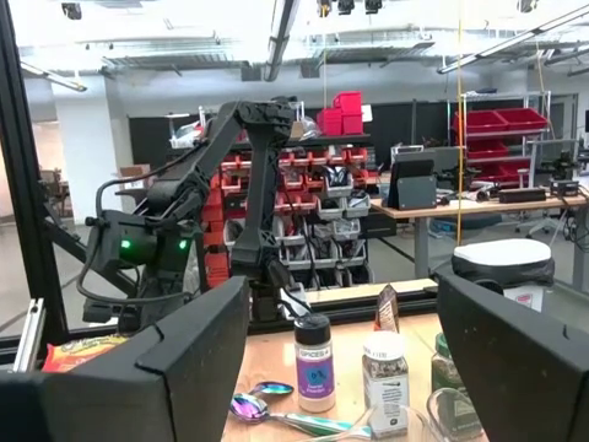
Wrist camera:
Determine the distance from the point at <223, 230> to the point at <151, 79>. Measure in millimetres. Roughly 3237mm in a straight line.
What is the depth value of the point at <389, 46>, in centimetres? Its depth is about 481.5cm.
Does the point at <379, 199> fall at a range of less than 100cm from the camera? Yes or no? no
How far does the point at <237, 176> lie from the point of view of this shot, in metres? 2.329m.
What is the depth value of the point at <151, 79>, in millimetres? About 5005mm from the camera.
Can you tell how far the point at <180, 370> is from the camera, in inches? Looks like 2.5in.
